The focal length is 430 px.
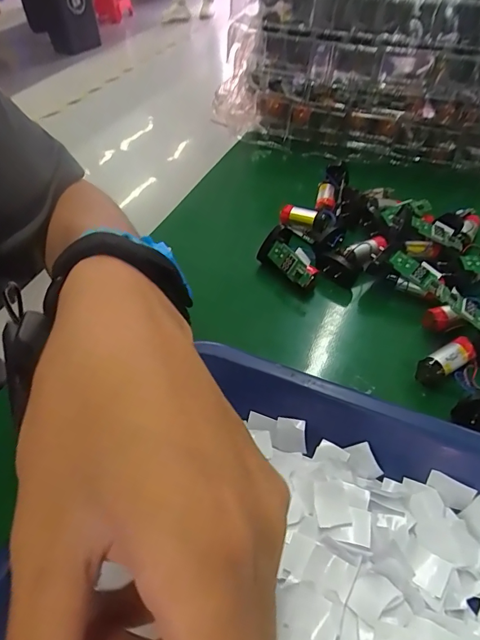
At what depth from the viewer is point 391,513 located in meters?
0.194

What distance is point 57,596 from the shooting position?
0.105 metres

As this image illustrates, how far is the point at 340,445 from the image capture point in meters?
0.216

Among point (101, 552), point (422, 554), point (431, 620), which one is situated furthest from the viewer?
point (422, 554)

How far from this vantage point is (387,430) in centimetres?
20.7

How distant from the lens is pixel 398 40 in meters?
0.347

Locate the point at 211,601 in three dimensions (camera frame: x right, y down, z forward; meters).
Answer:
(-0.006, 0.056, 0.085)

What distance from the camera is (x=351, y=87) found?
1.228ft

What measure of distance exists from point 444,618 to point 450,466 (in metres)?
0.061

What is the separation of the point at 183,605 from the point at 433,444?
15.4 centimetres

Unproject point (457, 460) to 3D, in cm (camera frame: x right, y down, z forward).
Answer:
(10.0, 6.5, 19.7)

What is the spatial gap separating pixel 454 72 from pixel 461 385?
264mm

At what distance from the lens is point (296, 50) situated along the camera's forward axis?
1.235ft

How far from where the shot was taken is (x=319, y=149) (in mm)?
429

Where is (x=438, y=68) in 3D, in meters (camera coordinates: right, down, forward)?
(0.158, -0.201, 0.342)

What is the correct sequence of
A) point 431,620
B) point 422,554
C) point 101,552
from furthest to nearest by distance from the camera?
point 422,554 → point 431,620 → point 101,552

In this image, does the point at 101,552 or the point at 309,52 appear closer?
the point at 101,552

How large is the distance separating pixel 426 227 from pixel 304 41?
19.4 centimetres

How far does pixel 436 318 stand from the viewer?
0.897 feet

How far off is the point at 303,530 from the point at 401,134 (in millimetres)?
366

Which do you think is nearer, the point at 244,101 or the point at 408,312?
the point at 408,312

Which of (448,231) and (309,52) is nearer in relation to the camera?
(448,231)

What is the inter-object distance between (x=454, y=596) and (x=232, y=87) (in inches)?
18.16
